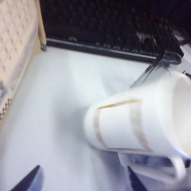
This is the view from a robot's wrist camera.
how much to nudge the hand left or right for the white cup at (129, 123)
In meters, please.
right 0.034
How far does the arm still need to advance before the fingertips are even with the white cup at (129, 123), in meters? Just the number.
0.063
